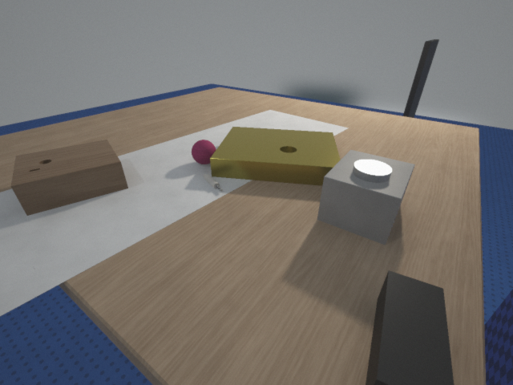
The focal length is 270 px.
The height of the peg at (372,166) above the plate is 0.9 cm.
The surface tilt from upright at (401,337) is 90 degrees.
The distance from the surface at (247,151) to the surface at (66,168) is 23.7 cm.
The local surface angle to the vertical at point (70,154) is 90 degrees.
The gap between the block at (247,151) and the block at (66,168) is 11.7 cm.
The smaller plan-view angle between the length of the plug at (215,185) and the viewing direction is 35 degrees.
